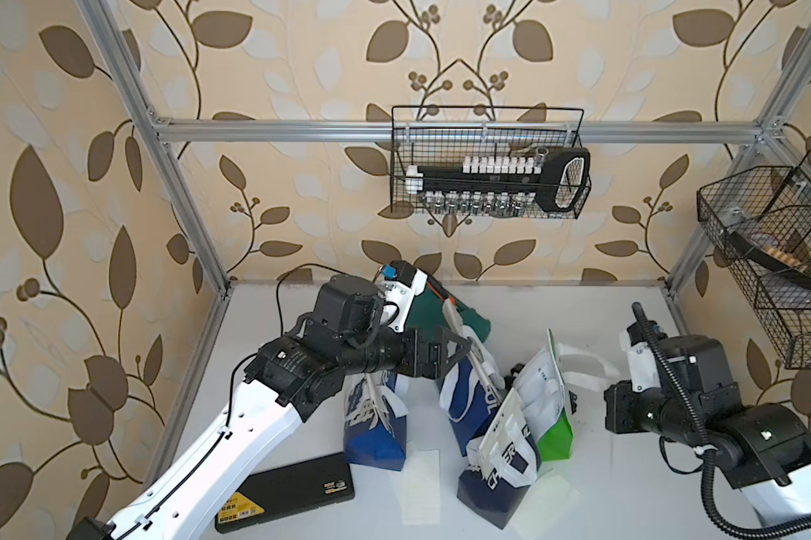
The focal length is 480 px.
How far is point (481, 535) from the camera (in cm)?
84.3
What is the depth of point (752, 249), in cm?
74.2
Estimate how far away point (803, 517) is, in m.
0.421
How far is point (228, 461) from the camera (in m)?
0.436
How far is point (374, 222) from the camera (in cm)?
111.8
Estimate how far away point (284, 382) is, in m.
0.487
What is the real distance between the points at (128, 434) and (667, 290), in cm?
128.3
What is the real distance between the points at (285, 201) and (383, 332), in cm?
61.5
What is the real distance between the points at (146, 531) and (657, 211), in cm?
113.6
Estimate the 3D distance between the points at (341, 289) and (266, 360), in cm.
10.8
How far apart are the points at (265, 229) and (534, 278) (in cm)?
69.0
